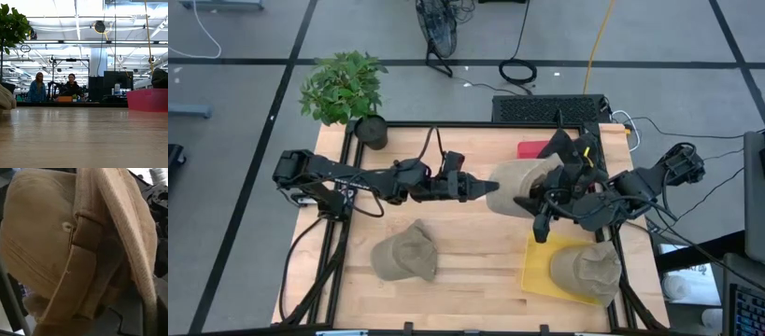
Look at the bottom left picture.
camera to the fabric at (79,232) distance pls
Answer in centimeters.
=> Looking through the camera, the fabric at (79,232) is about 11.3 cm away.
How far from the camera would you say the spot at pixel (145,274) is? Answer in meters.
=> In camera coordinates, the spot at pixel (145,274) has a depth of 0.087 m.
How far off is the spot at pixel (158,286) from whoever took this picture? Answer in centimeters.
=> The camera sees the spot at pixel (158,286) at a depth of 9.1 cm.
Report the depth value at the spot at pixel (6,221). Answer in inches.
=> Seen from the camera, the spot at pixel (6,221) lies at a depth of 5.1 in.
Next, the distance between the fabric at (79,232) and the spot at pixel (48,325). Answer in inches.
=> The direct distance between the fabric at (79,232) and the spot at pixel (48,325) works out to 1.9 in.
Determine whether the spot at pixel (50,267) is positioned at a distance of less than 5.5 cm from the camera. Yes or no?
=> No
